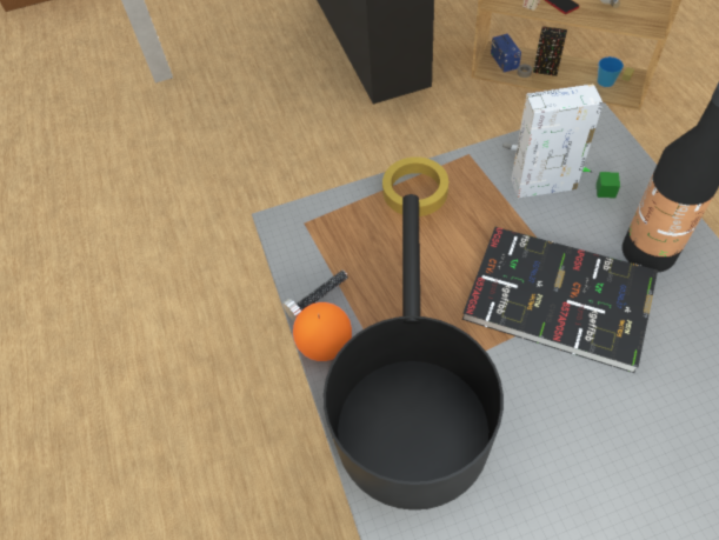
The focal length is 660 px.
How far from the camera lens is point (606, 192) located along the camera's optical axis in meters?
1.008

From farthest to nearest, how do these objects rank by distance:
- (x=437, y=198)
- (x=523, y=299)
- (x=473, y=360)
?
(x=437, y=198)
(x=523, y=299)
(x=473, y=360)

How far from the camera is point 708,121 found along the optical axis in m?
0.739

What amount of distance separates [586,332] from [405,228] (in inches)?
10.90

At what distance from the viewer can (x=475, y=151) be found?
1090mm

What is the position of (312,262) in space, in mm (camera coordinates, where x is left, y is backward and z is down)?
(70, -988, -11)

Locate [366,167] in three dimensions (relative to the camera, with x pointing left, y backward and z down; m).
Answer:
(-0.025, -2.327, -0.359)

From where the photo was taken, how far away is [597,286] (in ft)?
2.992

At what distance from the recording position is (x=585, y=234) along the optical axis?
0.983 metres

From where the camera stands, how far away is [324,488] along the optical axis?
1719mm

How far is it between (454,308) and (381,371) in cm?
14.0

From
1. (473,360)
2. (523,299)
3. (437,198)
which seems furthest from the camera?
(437,198)

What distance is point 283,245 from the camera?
101.0 centimetres

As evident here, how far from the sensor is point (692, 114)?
2.360 meters

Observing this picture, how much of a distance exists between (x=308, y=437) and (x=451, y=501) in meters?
1.059

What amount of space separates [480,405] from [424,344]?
0.347ft

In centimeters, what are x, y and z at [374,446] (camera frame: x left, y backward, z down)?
(-1.9, -82.3, 21.9)

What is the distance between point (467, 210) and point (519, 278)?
5.98 inches

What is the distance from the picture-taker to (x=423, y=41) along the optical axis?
234.2cm

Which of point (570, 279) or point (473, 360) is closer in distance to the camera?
point (473, 360)

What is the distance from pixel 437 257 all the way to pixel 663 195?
312 mm

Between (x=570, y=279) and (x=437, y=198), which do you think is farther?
(x=437, y=198)

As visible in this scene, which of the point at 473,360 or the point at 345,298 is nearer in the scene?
the point at 473,360
